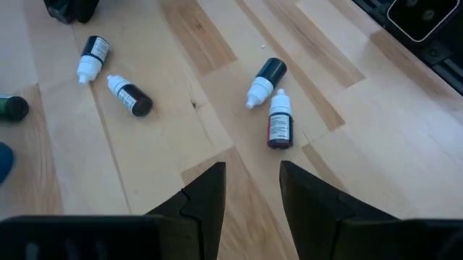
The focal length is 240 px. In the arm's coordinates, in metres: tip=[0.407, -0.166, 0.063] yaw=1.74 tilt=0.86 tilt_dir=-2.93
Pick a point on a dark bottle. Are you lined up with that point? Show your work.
Dark bottle: at (13, 104)
Spot straight below the gripper: (253, 202)
Offset right in the image ~ -0.196 m
Offset up in the image ~ 0.079 m
Image right, in the arm's axes = (cos(yaw), sin(yaw)) = (cos(1.74), sin(1.74)) = (-0.168, 0.986)
Image up, in the arm's axes = (-sin(yaw), cos(yaw)) = (-0.986, -0.168)
Move = offset right * image right + offset up * image up = -0.196 * (-0.168, 0.986) + 0.079 * (-0.986, -0.168) = (-0.045, -0.207) m
Target = tip + move = (0.407, -0.166) + (-0.045, -0.207) = (0.362, -0.373) m
Distance to move = sqrt((-0.045)**2 + (-0.207)**2) = 0.212 m
Lined up (within 0.02 m)? 0.212 >= 0.02, so no
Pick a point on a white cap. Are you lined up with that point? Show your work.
White cap: at (280, 105)
Spot straight below the gripper: (253, 202)
Offset right in the image ~ 0.024 m
Offset up in the image ~ 0.067 m
Image right, in the arm's axes = (cos(yaw), sin(yaw)) = (cos(1.74), sin(1.74)) = (-0.168, 0.986)
Image up, in the arm's axes = (-sin(yaw), cos(yaw)) = (-0.986, -0.168)
Move = offset right * image right + offset up * image up = 0.024 * (-0.168, 0.986) + 0.067 * (-0.986, -0.168) = (-0.070, 0.012) m
Target = tip + move = (0.407, -0.166) + (-0.070, 0.012) = (0.337, -0.154) m
Distance to move = sqrt((-0.070)**2 + 0.012**2) = 0.071 m
Lined up (within 0.02 m)? 0.071 >= 0.02, so no
